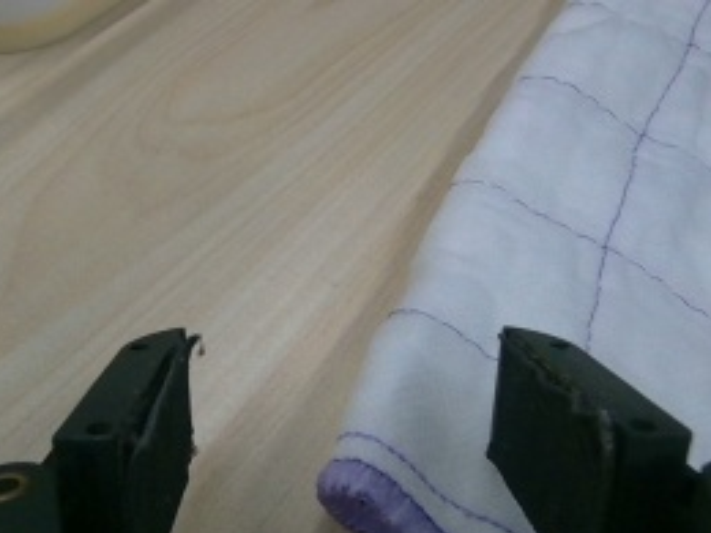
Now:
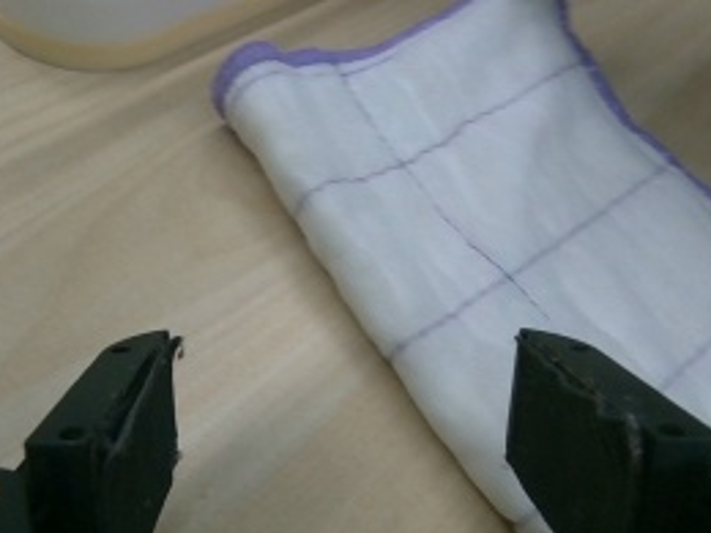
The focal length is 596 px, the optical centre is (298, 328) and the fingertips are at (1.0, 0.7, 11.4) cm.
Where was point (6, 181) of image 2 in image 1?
out of view
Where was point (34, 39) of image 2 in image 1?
out of view
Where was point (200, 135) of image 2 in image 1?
[132, 94]
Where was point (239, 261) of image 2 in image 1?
[185, 209]
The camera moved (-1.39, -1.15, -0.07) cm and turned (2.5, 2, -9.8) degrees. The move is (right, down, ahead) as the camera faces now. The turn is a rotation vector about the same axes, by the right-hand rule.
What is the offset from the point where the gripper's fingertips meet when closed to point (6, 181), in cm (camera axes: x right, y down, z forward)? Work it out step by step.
Same point in image 1: out of view, so can't triangulate
Depth by eye ≈ 15.4 cm
Right of the camera = (x − centre x) × depth / focal length = (6 − 298) × 15.4 / 596 = -7.5 cm
Down from the camera = (y − centre y) × depth / focal length = (181 − 328) × 15.4 / 596 = -3.8 cm
Offset = (right, down, depth) − fingertips = (-7.5, -3.8, 15.4) − (1.0, 0.7, 11.4) = (-8.5, -4.5, 4.0) cm
Between the fingers? no
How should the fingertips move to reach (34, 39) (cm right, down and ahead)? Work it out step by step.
Same point in image 1: out of view, so can't triangulate
Depth by eye ≈ 17.0 cm
Right of the camera = (x − centre x) × depth / focal length = (34 − 298) × 17.0 / 596 = -7.5 cm
Down from the camera = (y − centre y) × depth / focal length = (39 − 328) × 17.0 / 596 = -8.2 cm
Offset = (right, down, depth) − fingertips = (-7.5, -8.2, 17.0) − (1.0, 0.7, 11.4) = (-8.5, -8.9, 5.6) cm
Between the fingers? no
